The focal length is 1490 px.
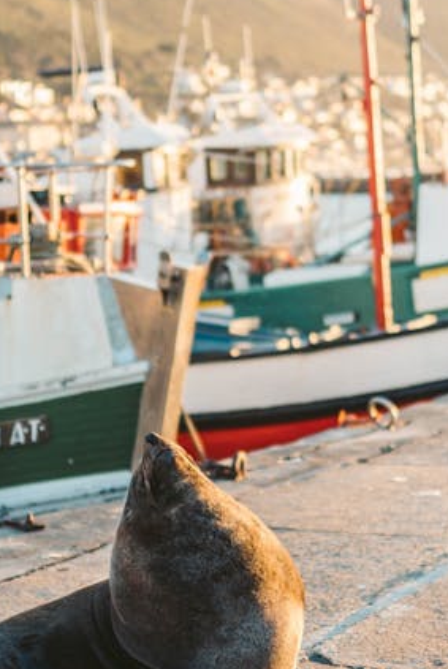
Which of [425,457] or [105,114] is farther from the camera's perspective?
[105,114]

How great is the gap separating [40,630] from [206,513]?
2.24ft

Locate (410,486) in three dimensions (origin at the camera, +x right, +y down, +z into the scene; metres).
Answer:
(1.11, 0.90, 8.84)

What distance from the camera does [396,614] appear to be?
19.2 ft

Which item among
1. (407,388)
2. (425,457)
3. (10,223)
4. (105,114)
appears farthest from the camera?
(105,114)

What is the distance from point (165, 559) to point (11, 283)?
5.50m

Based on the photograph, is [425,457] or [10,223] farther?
[10,223]

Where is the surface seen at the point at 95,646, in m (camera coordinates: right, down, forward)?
(-0.40, 0.97, 4.59)

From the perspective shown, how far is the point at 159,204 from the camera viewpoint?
21.3 m

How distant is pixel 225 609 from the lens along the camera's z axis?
14.4ft

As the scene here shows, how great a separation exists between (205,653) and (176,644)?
0.29ft

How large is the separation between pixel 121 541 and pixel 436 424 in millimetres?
7390

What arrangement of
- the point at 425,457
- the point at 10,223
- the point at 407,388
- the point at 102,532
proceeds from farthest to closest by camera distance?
the point at 407,388
the point at 10,223
the point at 425,457
the point at 102,532

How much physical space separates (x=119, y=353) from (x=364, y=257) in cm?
1218

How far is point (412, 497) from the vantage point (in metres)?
8.46

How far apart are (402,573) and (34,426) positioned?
3.90m

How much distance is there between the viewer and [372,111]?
649 inches

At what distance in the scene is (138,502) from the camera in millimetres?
4488

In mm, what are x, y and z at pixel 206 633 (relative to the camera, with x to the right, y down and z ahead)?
(-51, 884, 4380)

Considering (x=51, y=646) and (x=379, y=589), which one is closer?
(x=51, y=646)

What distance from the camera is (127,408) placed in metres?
10.1

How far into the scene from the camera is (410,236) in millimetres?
21223

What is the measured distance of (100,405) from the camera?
10.0 metres
